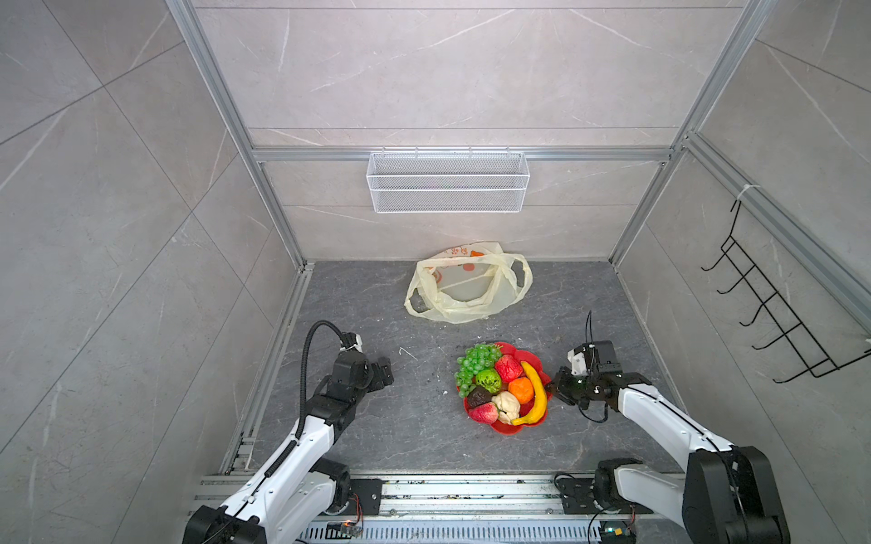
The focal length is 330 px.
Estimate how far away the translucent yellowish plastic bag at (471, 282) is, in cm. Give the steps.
Edge pixels: (412, 282), (530, 282)
Real span ≈ 37.7 cm
Span in the image = 530 - 412 = 118 px
Distance = focal length · real span / span in the image = 330 · 37.7 / 118 = 105.4 cm
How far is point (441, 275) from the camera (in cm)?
118.2
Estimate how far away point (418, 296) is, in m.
1.110
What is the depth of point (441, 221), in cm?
112.0
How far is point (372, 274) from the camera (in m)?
1.190
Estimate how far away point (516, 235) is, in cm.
118.0
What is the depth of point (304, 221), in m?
1.136
